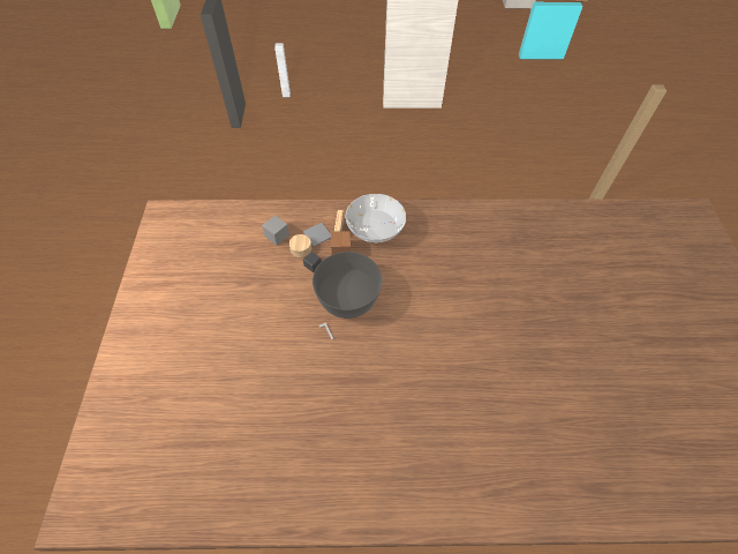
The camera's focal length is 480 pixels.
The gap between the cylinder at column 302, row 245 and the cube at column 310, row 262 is 1.4 cm.
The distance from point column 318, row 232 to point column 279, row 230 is 9.0 cm.
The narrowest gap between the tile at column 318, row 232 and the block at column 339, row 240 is 1.4 cm.
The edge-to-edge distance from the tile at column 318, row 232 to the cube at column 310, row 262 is 3.2 cm.
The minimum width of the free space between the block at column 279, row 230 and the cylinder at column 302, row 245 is 2.3 cm.
